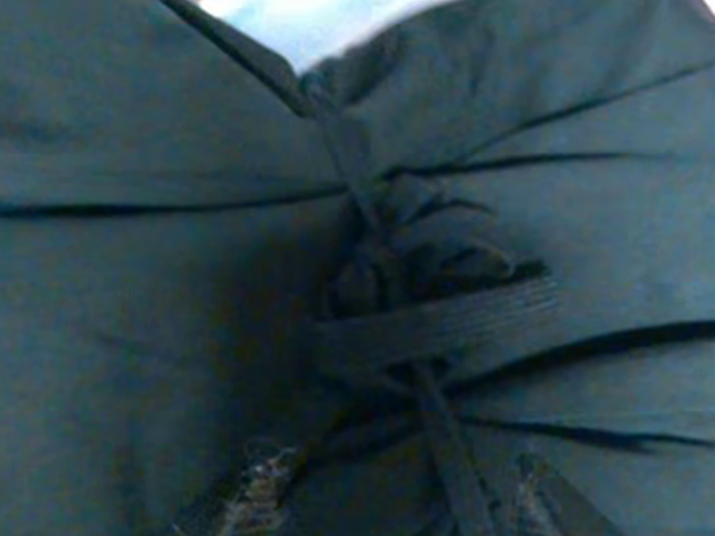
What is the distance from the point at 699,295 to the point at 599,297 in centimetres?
2.6

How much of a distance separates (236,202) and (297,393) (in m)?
0.05

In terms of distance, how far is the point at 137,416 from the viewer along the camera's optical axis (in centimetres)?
15.2

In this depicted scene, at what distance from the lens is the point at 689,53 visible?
7.36 inches

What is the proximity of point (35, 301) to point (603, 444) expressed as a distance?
0.13m

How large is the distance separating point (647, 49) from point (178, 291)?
0.488ft

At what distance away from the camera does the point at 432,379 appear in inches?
5.94

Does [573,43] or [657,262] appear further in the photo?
[573,43]

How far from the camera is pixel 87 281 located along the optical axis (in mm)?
153

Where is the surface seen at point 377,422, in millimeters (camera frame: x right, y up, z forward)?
(5, -36, 153)

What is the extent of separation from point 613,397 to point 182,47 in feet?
0.43

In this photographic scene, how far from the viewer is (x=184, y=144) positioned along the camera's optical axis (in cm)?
15.6

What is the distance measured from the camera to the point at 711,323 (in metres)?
0.16

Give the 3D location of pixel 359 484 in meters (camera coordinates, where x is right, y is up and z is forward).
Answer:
(0.000, -0.048, 0.145)

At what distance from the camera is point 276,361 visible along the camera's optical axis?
15.8 centimetres

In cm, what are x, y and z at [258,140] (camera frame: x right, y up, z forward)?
(-2.4, 3.1, 16.0)

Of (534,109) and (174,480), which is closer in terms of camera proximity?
(174,480)

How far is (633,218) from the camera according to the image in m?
0.17

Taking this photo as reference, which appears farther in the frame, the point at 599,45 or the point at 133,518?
the point at 599,45

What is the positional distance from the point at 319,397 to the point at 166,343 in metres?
0.04

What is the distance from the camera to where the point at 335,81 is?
18.1 cm
